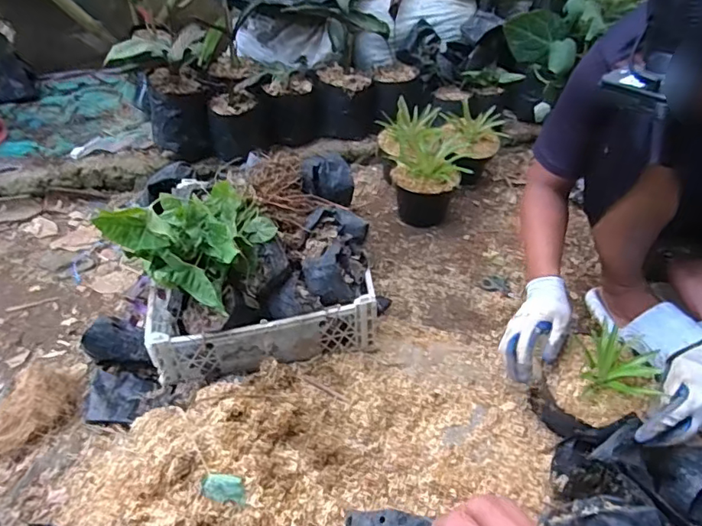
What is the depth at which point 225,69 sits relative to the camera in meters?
1.483

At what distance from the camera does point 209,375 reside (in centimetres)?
90.0

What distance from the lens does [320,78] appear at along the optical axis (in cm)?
145.8

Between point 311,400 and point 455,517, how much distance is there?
0.503m

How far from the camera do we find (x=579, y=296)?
1115 millimetres

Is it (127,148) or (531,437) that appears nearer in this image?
(531,437)

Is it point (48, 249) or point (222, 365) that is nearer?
point (222, 365)

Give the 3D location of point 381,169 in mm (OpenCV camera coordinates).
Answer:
(90, -278, 1531)

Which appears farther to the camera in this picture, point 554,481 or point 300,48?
point 300,48

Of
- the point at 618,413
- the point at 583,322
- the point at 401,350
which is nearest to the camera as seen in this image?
the point at 618,413

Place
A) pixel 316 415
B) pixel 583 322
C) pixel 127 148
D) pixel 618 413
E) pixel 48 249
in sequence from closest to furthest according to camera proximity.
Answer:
pixel 618 413 → pixel 316 415 → pixel 583 322 → pixel 48 249 → pixel 127 148

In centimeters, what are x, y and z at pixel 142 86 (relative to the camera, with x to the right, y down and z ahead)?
(-63.7, -53.9, 157.7)

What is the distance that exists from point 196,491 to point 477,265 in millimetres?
796

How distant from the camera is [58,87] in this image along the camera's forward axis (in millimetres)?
1752

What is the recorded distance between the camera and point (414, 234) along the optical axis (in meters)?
1.324

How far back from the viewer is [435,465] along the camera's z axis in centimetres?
80.9

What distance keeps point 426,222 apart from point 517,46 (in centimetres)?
66.4

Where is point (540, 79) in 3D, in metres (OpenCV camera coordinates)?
(0.574, -0.556, 1.565)

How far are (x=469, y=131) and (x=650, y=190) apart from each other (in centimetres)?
69.2

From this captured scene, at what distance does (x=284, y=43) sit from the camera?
1597 mm

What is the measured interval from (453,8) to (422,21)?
163 mm

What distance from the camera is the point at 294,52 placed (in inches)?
62.69

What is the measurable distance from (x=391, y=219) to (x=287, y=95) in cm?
45.8
